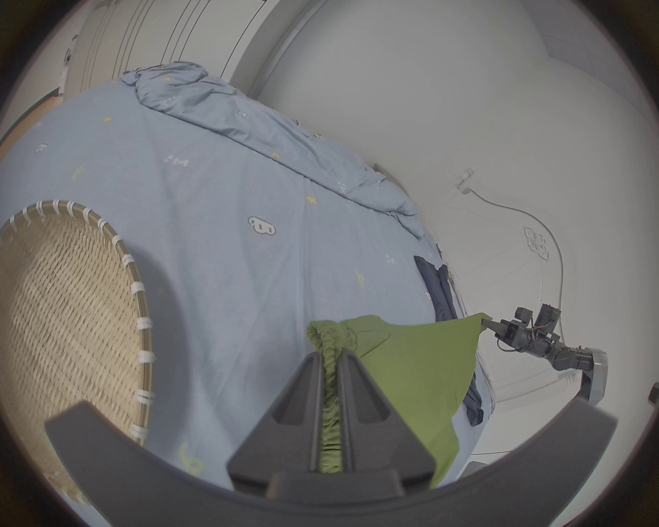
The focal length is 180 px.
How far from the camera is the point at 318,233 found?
388 millimetres

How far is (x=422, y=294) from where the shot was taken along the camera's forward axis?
22.44 inches

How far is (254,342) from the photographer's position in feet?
0.639

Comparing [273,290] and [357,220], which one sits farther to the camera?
[357,220]

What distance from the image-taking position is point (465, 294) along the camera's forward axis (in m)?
0.868

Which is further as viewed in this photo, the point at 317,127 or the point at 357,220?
the point at 317,127

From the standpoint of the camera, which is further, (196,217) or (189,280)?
(196,217)

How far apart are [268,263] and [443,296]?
0.726 metres

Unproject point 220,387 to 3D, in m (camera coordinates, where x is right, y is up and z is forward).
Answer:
(-0.117, -0.132, 0.144)

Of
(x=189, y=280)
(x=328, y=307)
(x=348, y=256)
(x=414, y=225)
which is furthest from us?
(x=414, y=225)

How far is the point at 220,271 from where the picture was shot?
0.698 ft

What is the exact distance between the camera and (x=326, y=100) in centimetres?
102.6

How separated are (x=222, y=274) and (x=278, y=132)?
49.1 centimetres

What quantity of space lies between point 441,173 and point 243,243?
160.8 centimetres

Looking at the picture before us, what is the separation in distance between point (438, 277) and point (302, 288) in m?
0.751

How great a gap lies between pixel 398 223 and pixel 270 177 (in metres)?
0.646

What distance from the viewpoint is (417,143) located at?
132.0 cm

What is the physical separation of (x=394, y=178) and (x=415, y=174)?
8.32 inches

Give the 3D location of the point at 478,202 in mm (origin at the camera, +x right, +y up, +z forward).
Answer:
(969, 395, 913)

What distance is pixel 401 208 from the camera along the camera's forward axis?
0.818 metres

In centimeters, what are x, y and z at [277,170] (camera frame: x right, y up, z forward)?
(-14.1, 24.8, 43.0)

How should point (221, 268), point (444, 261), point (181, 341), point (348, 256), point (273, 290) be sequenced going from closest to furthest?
1. point (181, 341)
2. point (221, 268)
3. point (273, 290)
4. point (348, 256)
5. point (444, 261)

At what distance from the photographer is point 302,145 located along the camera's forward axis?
0.508 metres
